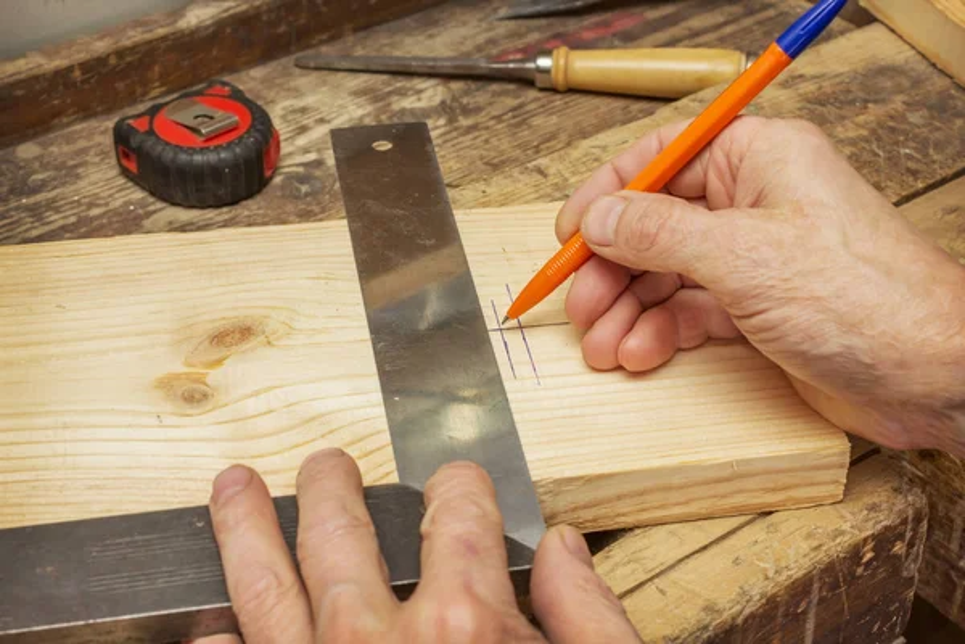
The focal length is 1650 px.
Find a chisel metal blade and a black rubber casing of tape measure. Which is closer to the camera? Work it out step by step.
Chisel metal blade: pixel (420, 66), depth ~ 72.9 cm
Black rubber casing of tape measure: pixel (198, 155), depth ~ 63.4 cm
Compare the depths: 63.4 < 72.9
Closer: black rubber casing of tape measure
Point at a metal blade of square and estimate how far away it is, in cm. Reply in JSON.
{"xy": [428, 319], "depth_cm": 54.6}
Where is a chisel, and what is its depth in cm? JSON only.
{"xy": [568, 70], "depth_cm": 71.5}
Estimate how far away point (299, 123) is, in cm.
70.3
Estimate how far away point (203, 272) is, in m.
0.557
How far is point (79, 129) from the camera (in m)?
0.693
